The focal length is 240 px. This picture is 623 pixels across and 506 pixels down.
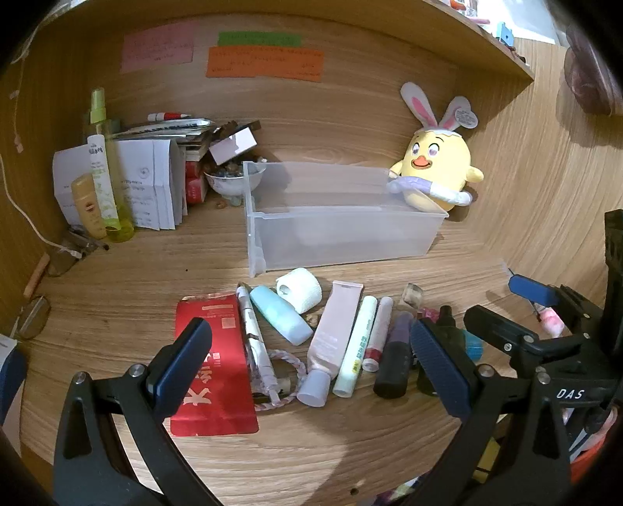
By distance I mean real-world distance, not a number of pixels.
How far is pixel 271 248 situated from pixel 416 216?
174 millimetres

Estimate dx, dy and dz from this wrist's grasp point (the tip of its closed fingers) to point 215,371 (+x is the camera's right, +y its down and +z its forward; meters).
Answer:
(-0.063, 0.045, 0.004)

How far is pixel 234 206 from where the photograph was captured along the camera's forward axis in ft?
1.224

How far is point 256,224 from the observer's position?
214 mm

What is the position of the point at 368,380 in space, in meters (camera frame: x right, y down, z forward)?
(0.048, 0.107, 0.175)

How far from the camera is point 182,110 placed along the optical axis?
1.080 ft

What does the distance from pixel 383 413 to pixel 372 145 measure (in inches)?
18.82

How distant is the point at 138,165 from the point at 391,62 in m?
0.482

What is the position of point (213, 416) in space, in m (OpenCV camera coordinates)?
(-0.056, 0.095, 0.105)

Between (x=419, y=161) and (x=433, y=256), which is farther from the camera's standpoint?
(x=419, y=161)

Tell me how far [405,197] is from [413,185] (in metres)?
0.041

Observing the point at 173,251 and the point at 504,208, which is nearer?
the point at 173,251

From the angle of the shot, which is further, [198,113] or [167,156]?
[198,113]

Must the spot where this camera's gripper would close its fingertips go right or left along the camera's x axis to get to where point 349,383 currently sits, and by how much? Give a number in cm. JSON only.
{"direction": "right", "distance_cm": 2.9}

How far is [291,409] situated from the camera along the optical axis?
150mm

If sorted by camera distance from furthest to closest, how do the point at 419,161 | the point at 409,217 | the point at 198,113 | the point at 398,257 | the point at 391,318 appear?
the point at 419,161, the point at 198,113, the point at 398,257, the point at 409,217, the point at 391,318

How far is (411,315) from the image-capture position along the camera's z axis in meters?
0.216

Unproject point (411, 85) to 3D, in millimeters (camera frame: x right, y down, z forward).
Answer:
(205, -337, 369)

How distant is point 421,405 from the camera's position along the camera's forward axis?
0.507ft

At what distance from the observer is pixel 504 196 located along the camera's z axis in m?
0.334

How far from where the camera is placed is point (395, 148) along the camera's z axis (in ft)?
1.563

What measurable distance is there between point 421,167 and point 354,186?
138mm

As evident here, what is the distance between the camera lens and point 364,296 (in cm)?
25.4

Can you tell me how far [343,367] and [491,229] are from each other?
41.3 cm

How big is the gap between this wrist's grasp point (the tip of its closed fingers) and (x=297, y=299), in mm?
77

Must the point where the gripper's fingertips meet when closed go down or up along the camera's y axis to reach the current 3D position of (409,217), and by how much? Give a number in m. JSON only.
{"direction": "up", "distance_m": 0.075}

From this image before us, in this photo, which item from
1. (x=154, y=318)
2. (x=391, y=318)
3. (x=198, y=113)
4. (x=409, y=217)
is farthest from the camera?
(x=198, y=113)
